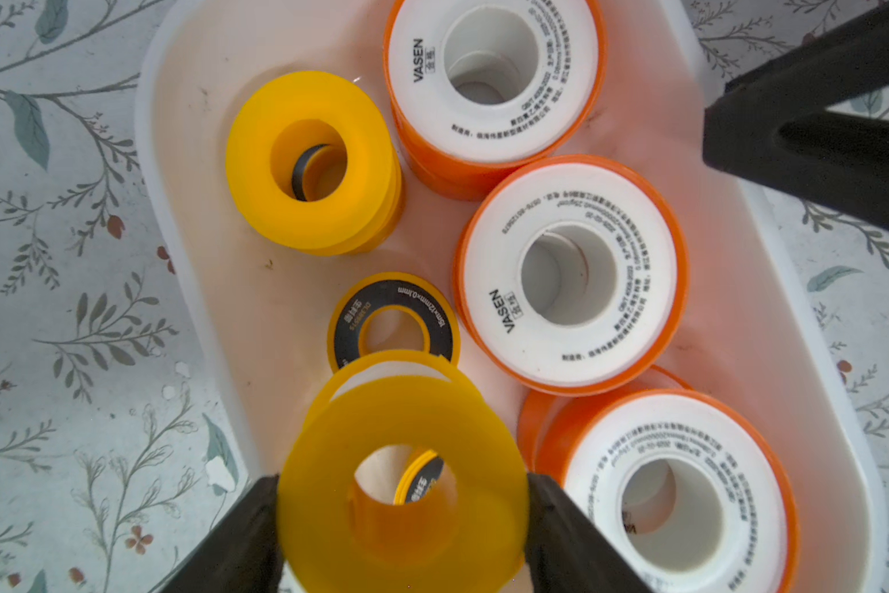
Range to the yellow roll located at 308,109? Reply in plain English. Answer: Roughly 13.7 cm from the viewpoint.
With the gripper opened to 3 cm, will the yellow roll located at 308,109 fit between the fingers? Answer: No
